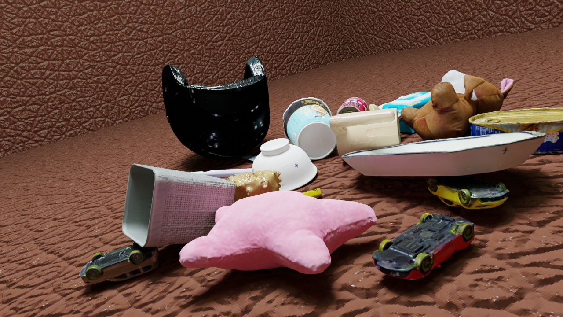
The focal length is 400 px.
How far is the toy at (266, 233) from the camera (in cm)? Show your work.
Endpoints: (179, 260), (376, 216)
Physical size: about 22.0 cm
Size in the image = sqrt((376 - 179)^2 + (260 - 216)^2) = 202 px
Depth = focal length * physical size / size in the image = 400 * 22.0 / 202 = 43.6 cm
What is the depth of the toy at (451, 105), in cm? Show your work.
Endpoints: (431, 140), (507, 78)
Physical size: about 17.3 cm
Size in the image = sqrt((507 - 431)^2 + (140 - 78)^2) = 98 px
Depth = focal length * physical size / size in the image = 400 * 17.3 / 98 = 70.6 cm
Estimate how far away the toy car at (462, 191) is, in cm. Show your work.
Endpoints: (429, 191), (509, 191)
Physical size: about 9.0 cm
Size in the image = 509 - 429 = 80 px
Depth = focal length * physical size / size in the image = 400 * 9.0 / 80 = 45.0 cm
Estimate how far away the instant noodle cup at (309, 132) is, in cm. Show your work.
Endpoints: (312, 97), (312, 160)
Physical size: about 12.7 cm
Size in the image = 160 - 97 = 63 px
Depth = focal length * physical size / size in the image = 400 * 12.7 / 63 = 80.6 cm
